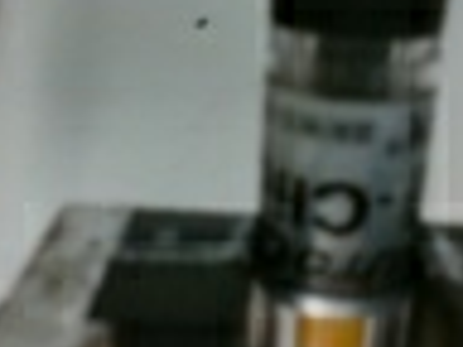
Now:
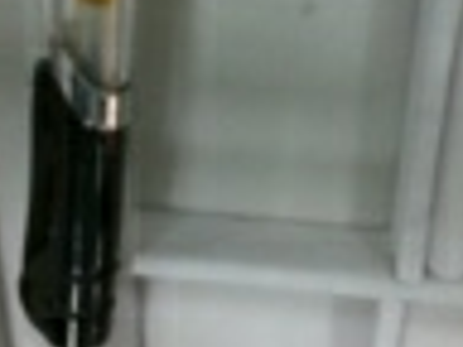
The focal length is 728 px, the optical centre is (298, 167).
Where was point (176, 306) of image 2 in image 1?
out of view
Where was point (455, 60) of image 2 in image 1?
out of view
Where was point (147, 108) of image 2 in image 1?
out of view
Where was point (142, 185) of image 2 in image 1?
out of view
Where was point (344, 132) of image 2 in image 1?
out of view
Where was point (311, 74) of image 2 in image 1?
out of view
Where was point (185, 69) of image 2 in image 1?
out of view
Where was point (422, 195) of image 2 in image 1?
out of view
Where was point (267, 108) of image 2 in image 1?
out of view
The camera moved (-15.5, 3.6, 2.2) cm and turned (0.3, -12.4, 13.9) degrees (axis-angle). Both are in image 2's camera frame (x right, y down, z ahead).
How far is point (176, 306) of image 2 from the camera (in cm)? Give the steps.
Same point in image 1: out of view, so can't triangulate
Depth: about 15.4 cm
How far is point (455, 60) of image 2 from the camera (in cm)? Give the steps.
Same point in image 1: out of view, so can't triangulate
Depth: about 11.2 cm
